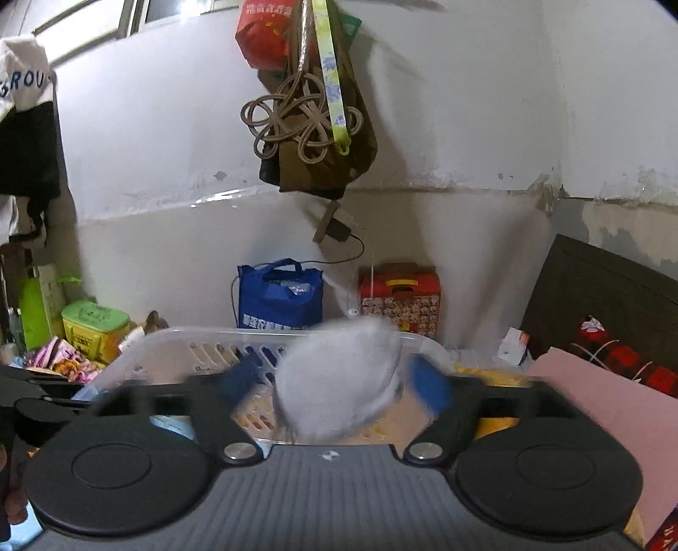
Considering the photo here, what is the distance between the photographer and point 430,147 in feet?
2.947

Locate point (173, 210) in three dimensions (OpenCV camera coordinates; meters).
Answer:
(-0.524, -0.240, 0.905)

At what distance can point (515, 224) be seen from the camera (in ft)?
3.217

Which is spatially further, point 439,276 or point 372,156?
point 439,276

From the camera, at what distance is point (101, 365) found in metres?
0.850

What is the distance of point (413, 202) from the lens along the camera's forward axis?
0.948 meters

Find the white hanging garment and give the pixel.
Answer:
(23,81)

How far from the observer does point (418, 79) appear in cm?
82.7

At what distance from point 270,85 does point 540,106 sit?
3.131ft

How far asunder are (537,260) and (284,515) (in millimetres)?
1261

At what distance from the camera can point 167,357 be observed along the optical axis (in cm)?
28.3

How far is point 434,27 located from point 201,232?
1.049 m

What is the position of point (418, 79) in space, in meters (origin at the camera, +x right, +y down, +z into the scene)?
(0.263, -0.657, 0.826)

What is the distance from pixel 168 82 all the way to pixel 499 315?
1.447m

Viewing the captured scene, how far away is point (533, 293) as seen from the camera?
1025 mm

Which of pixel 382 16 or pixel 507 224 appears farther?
pixel 507 224

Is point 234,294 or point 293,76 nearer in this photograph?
point 293,76

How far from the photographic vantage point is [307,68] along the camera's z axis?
0.607 meters
